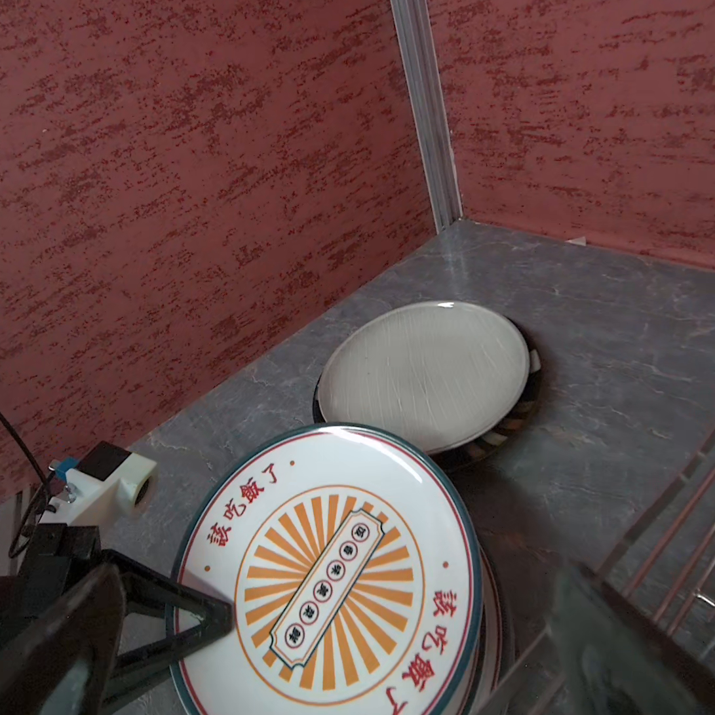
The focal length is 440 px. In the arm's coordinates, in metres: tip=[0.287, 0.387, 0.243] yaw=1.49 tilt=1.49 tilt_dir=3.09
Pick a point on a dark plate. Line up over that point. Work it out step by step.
Dark plate: pixel (513, 427)
Going straight down, the gripper lands: below the picture
Error right in the picture: about 0.092 m
Error up in the picture: about 0.214 m
Picture right, in the arm's axes = (cos(yaw), sin(yaw)) = (cos(1.49), sin(1.49)) = (0.081, 0.997)
Picture up, in the arm's axes = (-sin(yaw), cos(yaw)) = (-0.997, 0.081)
Move = error right * picture right + error up * picture up = 0.092 * (0.081, 0.997) + 0.214 * (-0.997, 0.081) = (-0.206, 0.109) m
Goal = tip + move = (0.287, 0.387) + (-0.206, 0.109) = (0.081, 0.496) m
Distance to move = sqrt((-0.206)^2 + 0.109^2) = 0.233 m
Lined up before moving (within 0.02 m)? 0.233 >= 0.02, so no
